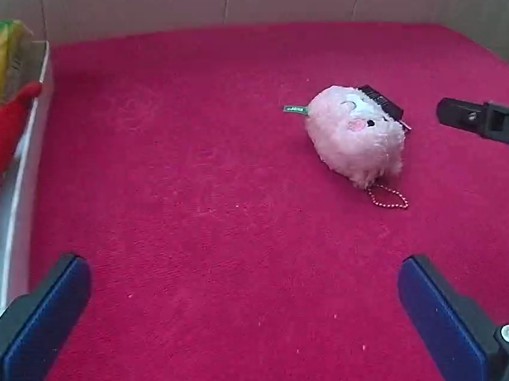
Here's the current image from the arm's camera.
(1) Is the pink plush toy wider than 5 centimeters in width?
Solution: yes
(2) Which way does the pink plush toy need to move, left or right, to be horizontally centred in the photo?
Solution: left
